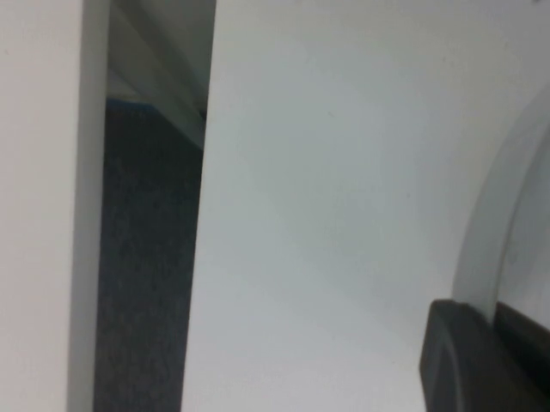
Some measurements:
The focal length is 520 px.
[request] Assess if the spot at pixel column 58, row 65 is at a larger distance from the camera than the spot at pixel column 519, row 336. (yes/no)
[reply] yes
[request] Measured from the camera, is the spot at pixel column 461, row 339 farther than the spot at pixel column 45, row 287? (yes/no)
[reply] no
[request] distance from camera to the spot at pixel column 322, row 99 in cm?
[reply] Close to 23.3 centimeters.
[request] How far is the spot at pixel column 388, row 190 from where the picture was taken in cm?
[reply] Estimated at 23.1 centimeters.
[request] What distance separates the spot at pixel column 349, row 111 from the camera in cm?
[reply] Maybe 23.3 centimeters.
